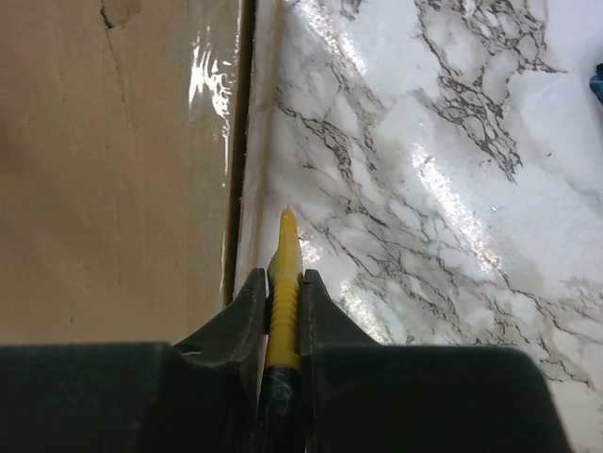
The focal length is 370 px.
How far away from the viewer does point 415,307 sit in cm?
23.8

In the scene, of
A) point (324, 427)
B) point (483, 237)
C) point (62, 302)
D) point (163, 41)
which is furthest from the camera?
point (483, 237)

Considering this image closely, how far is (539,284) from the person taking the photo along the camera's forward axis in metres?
0.22

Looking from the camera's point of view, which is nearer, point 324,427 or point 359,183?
point 324,427

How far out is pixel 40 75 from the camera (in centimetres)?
15.8

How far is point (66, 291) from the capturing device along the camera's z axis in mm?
193

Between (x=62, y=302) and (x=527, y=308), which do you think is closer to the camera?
(x=62, y=302)

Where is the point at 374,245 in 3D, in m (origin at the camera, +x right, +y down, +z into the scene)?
(0.043, 0.011, 0.228)

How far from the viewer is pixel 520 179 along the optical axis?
20.4cm

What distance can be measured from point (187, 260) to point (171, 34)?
97 millimetres

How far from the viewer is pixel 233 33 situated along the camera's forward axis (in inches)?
5.57

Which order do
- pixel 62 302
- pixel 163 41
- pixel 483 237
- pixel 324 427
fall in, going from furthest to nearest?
pixel 483 237 → pixel 62 302 → pixel 163 41 → pixel 324 427

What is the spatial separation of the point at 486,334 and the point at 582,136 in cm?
12.9

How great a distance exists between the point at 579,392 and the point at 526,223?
12.8 cm

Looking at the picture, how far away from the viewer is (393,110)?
0.660 ft

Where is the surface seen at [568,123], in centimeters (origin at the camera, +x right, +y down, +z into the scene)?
(13.9, -5.5, 19.2)

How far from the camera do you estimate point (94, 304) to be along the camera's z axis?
0.633 feet

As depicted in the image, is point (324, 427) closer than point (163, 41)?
Yes

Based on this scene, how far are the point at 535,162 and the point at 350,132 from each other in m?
0.10

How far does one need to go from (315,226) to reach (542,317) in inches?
6.02

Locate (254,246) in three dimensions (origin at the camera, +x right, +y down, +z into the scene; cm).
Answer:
(-3.1, 1.2, 23.4)

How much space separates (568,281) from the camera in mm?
219

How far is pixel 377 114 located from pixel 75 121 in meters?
0.15
